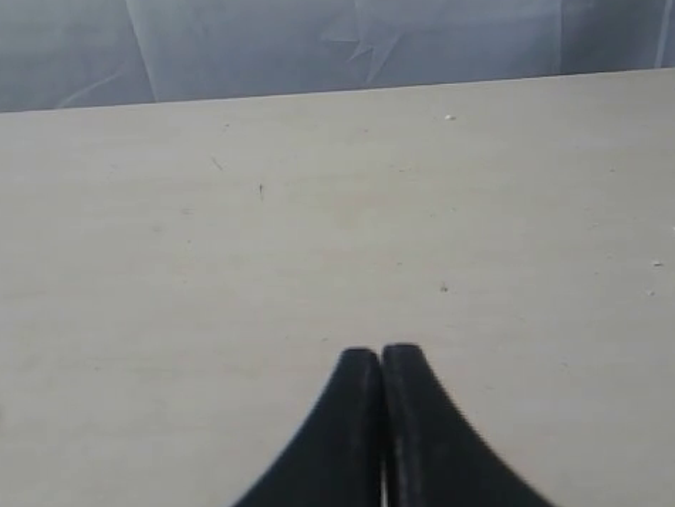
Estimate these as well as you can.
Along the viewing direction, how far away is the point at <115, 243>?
Approximately 48.5 cm
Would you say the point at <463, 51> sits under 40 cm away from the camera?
No
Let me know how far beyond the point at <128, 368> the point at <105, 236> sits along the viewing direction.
Approximately 10.8 cm
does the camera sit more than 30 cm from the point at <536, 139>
Yes
